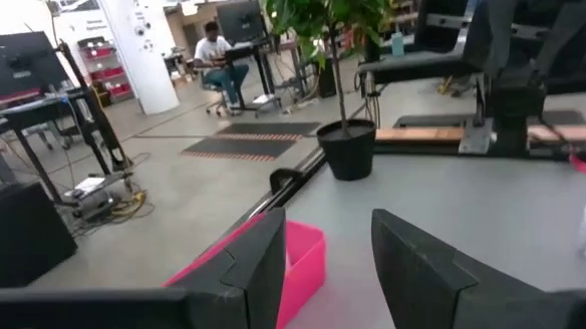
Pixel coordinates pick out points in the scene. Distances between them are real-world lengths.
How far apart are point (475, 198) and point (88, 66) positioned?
532.5 centimetres

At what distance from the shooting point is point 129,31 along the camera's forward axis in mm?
4566

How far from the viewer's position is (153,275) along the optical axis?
1847 millimetres

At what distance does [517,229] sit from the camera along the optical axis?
1.381ft

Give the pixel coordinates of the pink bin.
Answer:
(297, 263)

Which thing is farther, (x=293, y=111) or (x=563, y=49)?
(x=293, y=111)

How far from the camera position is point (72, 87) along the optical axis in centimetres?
282.3

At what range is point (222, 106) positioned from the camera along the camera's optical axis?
4924 millimetres

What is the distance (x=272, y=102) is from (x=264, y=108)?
0.501ft

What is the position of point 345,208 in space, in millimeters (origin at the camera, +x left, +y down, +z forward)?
(-91, 75, 560)

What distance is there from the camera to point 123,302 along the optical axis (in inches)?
1.40

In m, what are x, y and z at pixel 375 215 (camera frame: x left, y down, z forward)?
(-0.026, 0.016, 0.101)

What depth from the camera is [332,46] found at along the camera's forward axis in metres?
0.525

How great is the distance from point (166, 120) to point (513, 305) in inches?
212.81

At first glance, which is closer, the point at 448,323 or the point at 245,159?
the point at 448,323

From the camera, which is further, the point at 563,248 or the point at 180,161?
the point at 180,161

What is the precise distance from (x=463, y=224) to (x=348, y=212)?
0.570 ft

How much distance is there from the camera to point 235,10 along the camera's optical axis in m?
3.742
